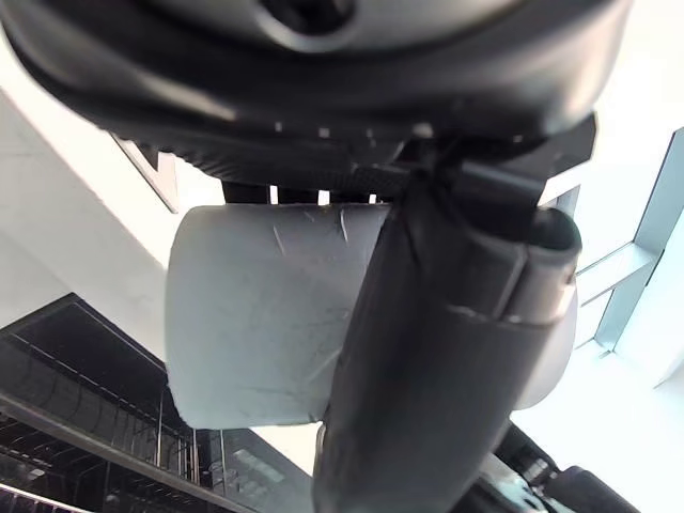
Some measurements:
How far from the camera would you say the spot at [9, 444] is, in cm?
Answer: 24.1
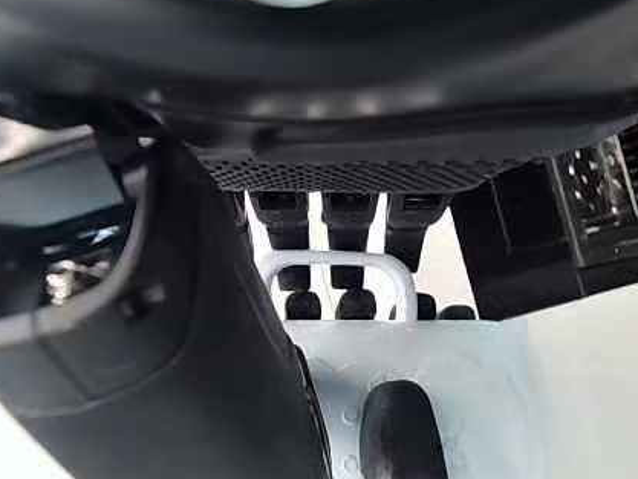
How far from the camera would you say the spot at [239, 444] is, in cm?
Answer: 7.5
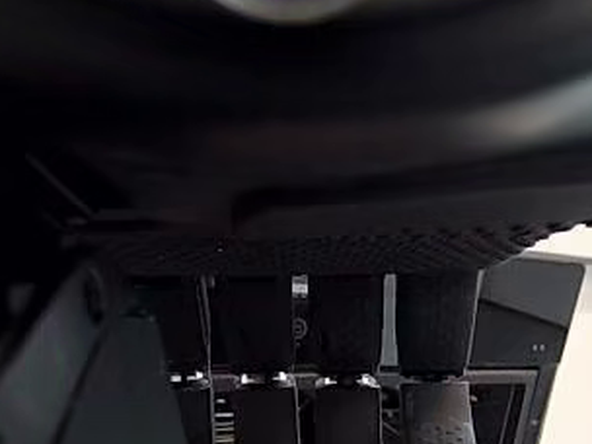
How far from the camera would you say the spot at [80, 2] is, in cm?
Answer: 4.8
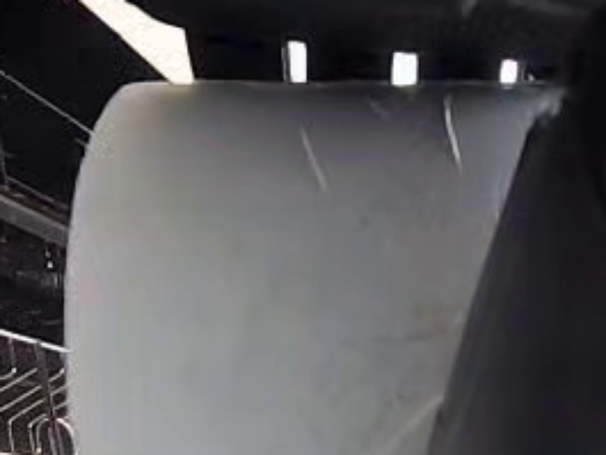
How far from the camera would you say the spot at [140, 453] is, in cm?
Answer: 9.0
